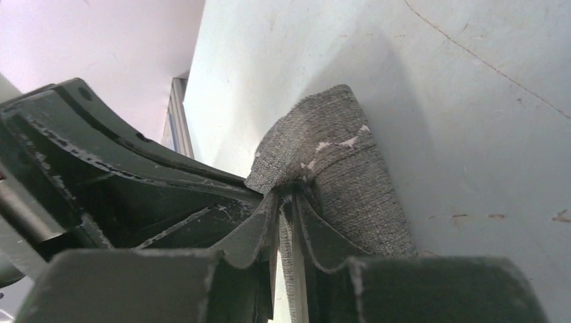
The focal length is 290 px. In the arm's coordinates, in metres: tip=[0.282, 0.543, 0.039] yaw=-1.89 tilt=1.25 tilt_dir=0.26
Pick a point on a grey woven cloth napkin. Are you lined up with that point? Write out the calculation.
Grey woven cloth napkin: at (318, 151)
Where the gripper would land, going straight down: (320, 192)
Error right in the image ≈ 0.034 m
Error up in the image ≈ 0.021 m
Image right, in the arm's axes = (cos(yaw), sin(yaw)) = (cos(-1.89), sin(-1.89)) = (-0.314, -0.949)
Image up, in the arm's axes = (-sin(yaw), cos(yaw)) = (0.949, -0.314)
Move = error right × image right + error up × image up = 0.034 × (-0.314, -0.949) + 0.021 × (0.949, -0.314) = (0.009, -0.039) m
New position = tip + move = (0.282, 0.543) + (0.009, -0.039) = (0.291, 0.504) m
Distance to move = √(0.009² + (-0.039)²) = 0.040 m
Lined up (within 0.02 m)? 0.040 ≥ 0.02, so no
